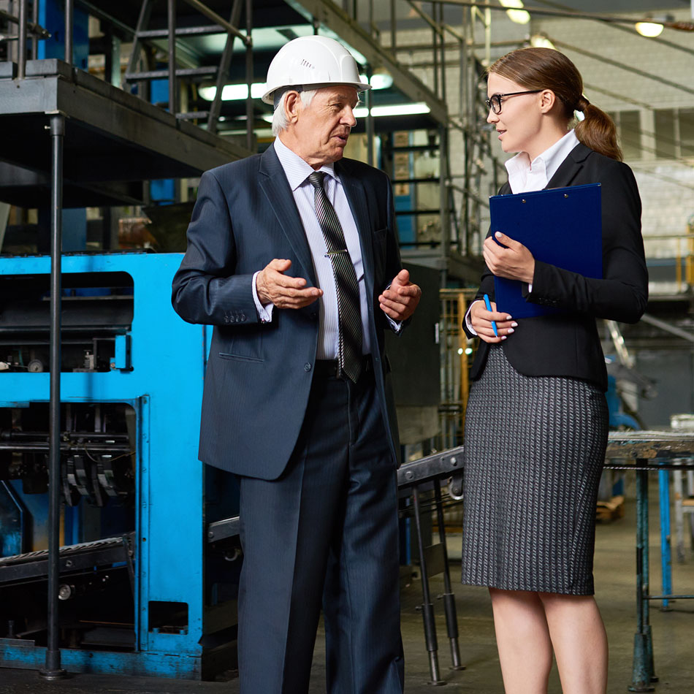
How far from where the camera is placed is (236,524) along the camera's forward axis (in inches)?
143

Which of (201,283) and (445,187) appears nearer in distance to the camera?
(201,283)

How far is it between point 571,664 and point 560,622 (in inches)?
3.7

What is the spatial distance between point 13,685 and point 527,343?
2499mm

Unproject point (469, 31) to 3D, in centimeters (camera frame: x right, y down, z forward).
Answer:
(236, -607, 1834)

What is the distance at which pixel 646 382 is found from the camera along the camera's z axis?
37.3 ft

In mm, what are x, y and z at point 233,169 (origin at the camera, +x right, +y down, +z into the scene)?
(-281, -439, 2359)

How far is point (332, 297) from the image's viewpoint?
2.30 meters

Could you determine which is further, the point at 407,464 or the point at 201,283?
the point at 407,464

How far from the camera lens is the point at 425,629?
3.75 metres

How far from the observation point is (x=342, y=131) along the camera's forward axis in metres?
2.36

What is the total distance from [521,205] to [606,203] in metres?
0.24

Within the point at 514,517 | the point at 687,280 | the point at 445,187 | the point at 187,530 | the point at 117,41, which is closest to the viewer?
the point at 514,517

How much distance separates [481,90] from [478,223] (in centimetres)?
154

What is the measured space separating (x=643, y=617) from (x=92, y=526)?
2.49 m

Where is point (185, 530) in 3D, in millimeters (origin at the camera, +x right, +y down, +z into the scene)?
(-629, 714, 3701)

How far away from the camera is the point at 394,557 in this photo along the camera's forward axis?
94.9 inches

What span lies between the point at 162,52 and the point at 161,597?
611 centimetres

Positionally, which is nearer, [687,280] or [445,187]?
[445,187]

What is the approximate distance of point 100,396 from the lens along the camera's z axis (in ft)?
12.4

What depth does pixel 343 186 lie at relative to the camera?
2.43 metres

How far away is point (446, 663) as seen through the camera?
13.1 ft

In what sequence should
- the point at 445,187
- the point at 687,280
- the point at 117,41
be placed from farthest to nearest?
the point at 687,280
the point at 445,187
the point at 117,41
